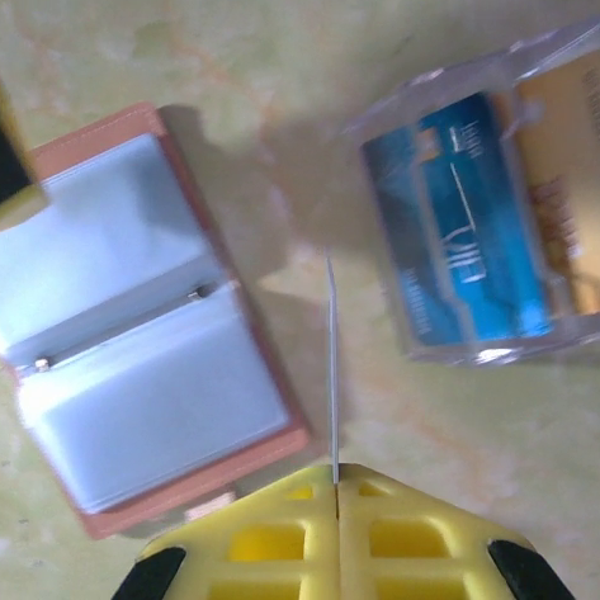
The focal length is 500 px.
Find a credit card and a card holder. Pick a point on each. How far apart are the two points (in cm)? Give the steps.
Credit card: at (440, 175), depth: about 18.2 cm
Card holder: at (152, 393), depth: about 20.2 cm
Offset in the image plane: about 14.1 cm
Depth offset = 20.2 - 18.2 = 2.0 cm
Straight-line distance = sqrt(offset in the image plane^2 + depth offset^2) = sqrt(14.1^2 + 2.0^2) = 14.2 cm
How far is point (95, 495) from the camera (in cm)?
20.5
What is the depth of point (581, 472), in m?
0.229
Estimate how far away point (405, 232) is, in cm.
20.2
